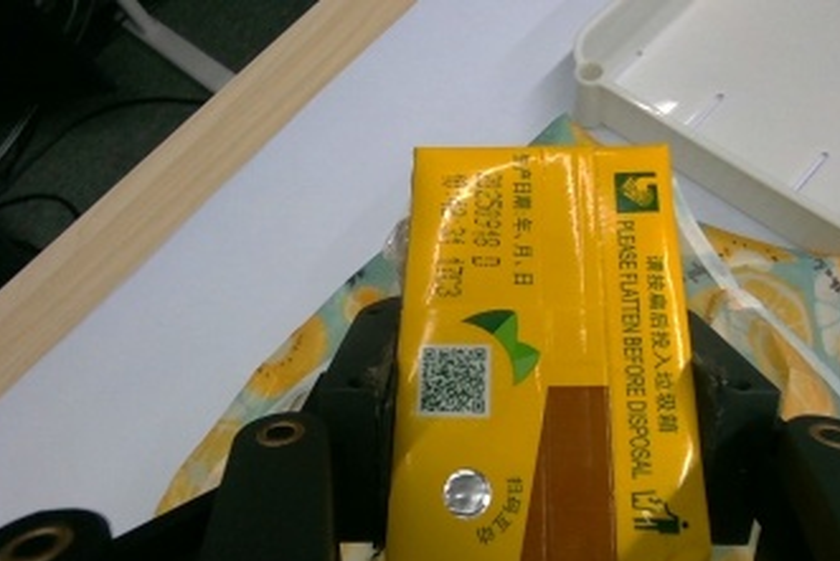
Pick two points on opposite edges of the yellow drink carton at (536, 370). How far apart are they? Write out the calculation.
Actual size ≈ 4.3 cm
Edges: (399, 370), (691, 370)
Size in the image = 691 - 399 = 292 px
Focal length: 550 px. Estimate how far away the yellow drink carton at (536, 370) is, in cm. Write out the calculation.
Depth = focal length * actual size / size in the image = 550 * 4.3 / 292 = 8.1 cm
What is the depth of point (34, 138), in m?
1.345
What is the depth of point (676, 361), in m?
0.080
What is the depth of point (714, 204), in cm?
28.1
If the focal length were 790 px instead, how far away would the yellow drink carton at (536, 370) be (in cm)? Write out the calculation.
Depth = focal length * actual size / size in the image = 790 * 4.3 / 292 = 11.6 cm
